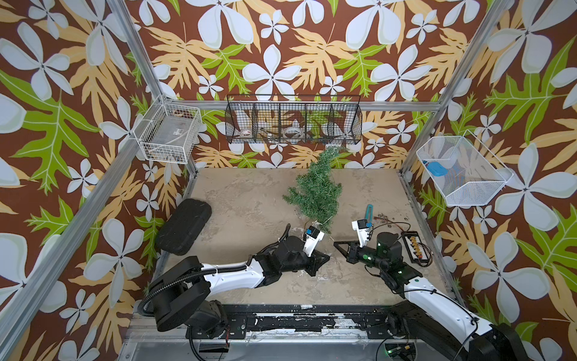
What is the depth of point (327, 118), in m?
0.986
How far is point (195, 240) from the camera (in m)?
0.966
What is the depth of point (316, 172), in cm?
72.6
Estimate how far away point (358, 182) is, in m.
1.188
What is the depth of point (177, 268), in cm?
45.8
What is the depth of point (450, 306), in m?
0.501
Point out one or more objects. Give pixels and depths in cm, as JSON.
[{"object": "small green christmas tree", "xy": [316, 193], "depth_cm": 79.0}, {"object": "black wire basket", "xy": [287, 118], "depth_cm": 98.7}, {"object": "black terminal board", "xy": [415, 247], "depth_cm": 92.8}, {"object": "blue object in basket", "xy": [438, 169], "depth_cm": 87.4}, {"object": "black zipper case", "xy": [186, 220], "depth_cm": 95.6}]
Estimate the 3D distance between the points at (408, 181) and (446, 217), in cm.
36.1
